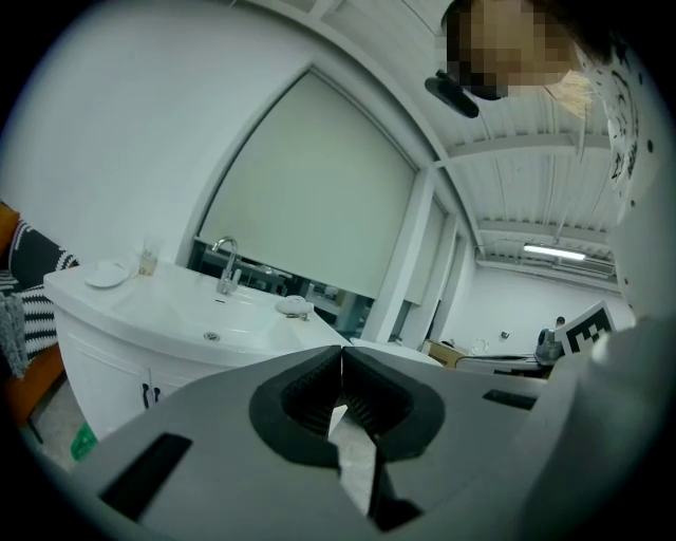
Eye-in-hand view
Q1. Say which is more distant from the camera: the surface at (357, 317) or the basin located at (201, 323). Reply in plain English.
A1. That's the surface at (357, 317).

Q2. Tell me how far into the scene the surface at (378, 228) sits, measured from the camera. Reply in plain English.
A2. Roughly 4.7 ft.

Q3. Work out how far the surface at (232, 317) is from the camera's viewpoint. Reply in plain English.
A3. 1.9 ft or so.

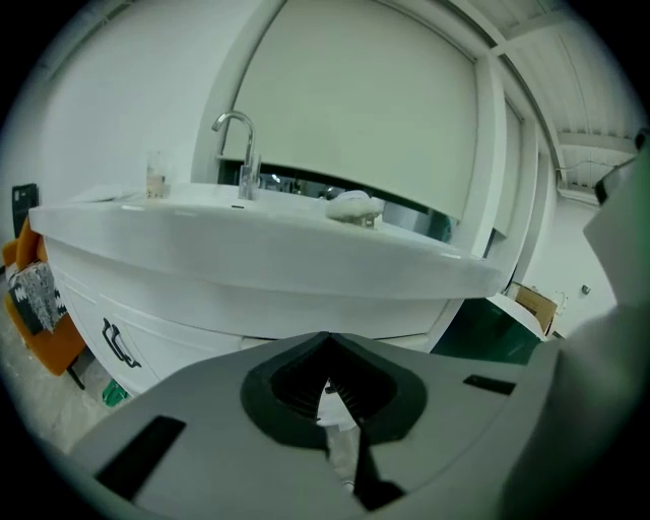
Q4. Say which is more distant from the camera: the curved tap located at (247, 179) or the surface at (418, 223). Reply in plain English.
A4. That's the surface at (418, 223).

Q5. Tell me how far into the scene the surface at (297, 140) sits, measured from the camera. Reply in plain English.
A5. Roughly 2.0 ft.

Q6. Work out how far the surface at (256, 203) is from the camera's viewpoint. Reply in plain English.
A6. 1.5 ft or so.

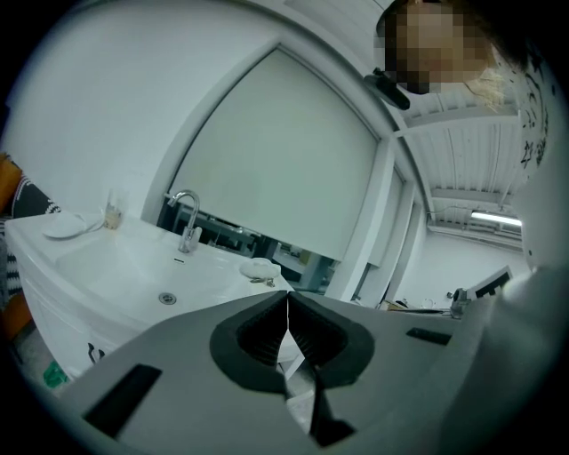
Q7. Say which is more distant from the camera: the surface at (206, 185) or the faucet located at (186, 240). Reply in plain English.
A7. That's the surface at (206, 185).

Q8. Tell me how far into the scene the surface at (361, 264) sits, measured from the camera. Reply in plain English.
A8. Roughly 4.0 ft.

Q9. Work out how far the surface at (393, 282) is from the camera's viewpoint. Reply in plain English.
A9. 7.0 ft or so.

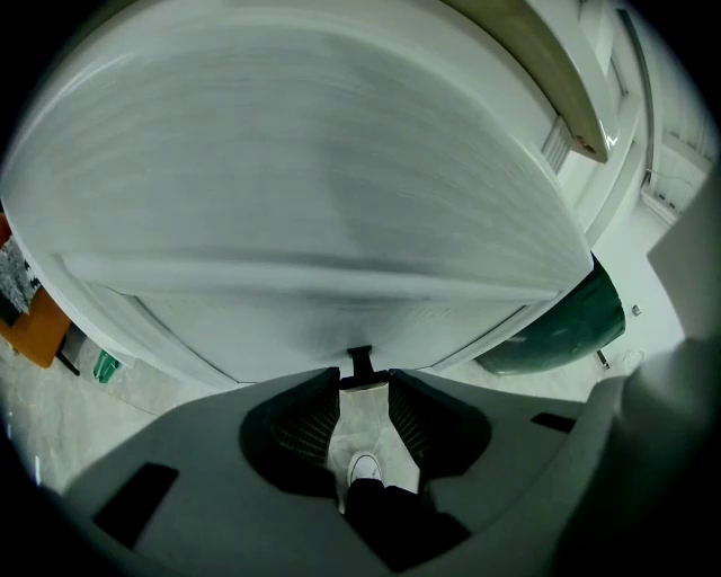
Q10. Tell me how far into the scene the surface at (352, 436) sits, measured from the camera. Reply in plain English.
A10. Roughly 1.3 ft.

